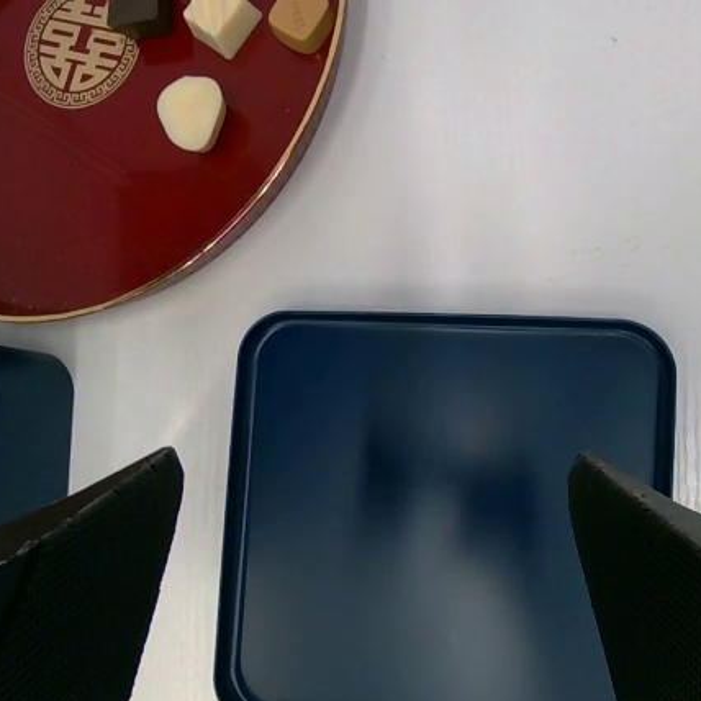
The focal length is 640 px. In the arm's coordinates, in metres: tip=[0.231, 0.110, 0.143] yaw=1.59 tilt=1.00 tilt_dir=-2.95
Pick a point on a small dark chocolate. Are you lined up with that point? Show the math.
Small dark chocolate: pixel (140, 28)
Spot straight below the gripper: (454, 466)
Offset right in the picture ≈ -0.149 m
Offset up in the picture ≈ 0.210 m
Picture right, in the arm's axes = (cos(yaw), sin(yaw)) = (cos(1.59), sin(1.59)) = (-0.019, 1.000)
Picture up, in the arm's axes = (-sin(yaw), cos(yaw)) = (-1.000, -0.019)
Move = offset right × picture right + offset up × picture up = -0.149 × (-0.019, 1.000) + 0.210 × (-1.000, -0.019) = (-0.207, -0.153) m
Target = tip + move = (0.231, 0.110) + (-0.207, -0.153) = (0.024, -0.043) m
Distance to move = √((-0.207)² + (-0.153)²) = 0.257 m
Lined up (within 0.02 m)? 0.257 ≥ 0.02, so no
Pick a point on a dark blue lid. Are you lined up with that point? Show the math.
Dark blue lid: pixel (408, 621)
Spot straight below the gripper: (454, 466)
Offset right in the picture ≈ -0.020 m
Offset up in the picture ≈ -0.067 m
Picture right, in the arm's axes = (cos(yaw), sin(yaw)) = (cos(1.59), sin(1.59)) = (-0.019, 1.000)
Picture up, in the arm's axes = (-sin(yaw), cos(yaw)) = (-1.000, -0.019)
Move = offset right × picture right + offset up × picture up = -0.020 × (-0.019, 1.000) + (-0.067) × (-1.000, -0.019) = (0.067, -0.019) m
Target = tip + move = (0.231, 0.110) + (0.067, -0.019) = (0.298, 0.091) m
Distance to move = √(0.067² + (-0.019)²) = 0.070 m
Lined up (within 0.02 m)? 0.070 ≥ 0.02, so no
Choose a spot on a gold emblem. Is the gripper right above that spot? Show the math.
Gold emblem: pixel (77, 61)
Spot straight below the gripper: (454, 466)
Offset right in the picture ≈ -0.192 m
Offset up in the picture ≈ 0.207 m
Picture right, in the arm's axes = (cos(yaw), sin(yaw)) = (cos(1.59), sin(1.59)) = (-0.019, 1.000)
Picture up, in the arm's axes = (-sin(yaw), cos(yaw)) = (-1.000, -0.019)
Move = offset right × picture right + offset up × picture up = -0.192 × (-0.019, 1.000) + 0.207 × (-1.000, -0.019) = (-0.203, -0.196) m
Target = tip + move = (0.231, 0.110) + (-0.203, -0.196) = (0.028, -0.086) m
Distance to move = √((-0.203)² + (-0.196)²) = 0.282 m
Lined up (within 0.02 m)? 0.282 ≥ 0.02, so no
